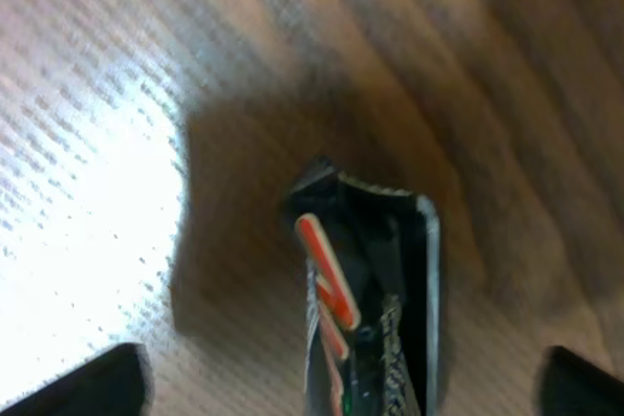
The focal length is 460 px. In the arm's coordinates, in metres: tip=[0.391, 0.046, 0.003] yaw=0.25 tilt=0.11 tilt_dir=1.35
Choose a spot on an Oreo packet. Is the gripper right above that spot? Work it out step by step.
Oreo packet: at (366, 226)
Where the gripper would land: (334, 369)
Offset right in the image ≈ 0.004 m
Offset up in the image ≈ 0.037 m
Image right, in the arm's axes = (cos(yaw), sin(yaw)) = (cos(0.25), sin(0.25)) = (0.969, 0.247)
Image up, in the arm's axes = (-sin(yaw), cos(yaw)) = (-0.247, 0.969)
Move = offset right × image right + offset up × image up = 0.004 × (0.969, 0.247) + 0.037 × (-0.247, 0.969) = (-0.005, 0.037) m
Target = tip + move = (0.391, 0.046) + (-0.005, 0.037) = (0.386, 0.083) m
Distance to move = √((-0.005)² + 0.037²) = 0.037 m
Lined up (within 0.02 m)? 0.037 ≥ 0.02, so no
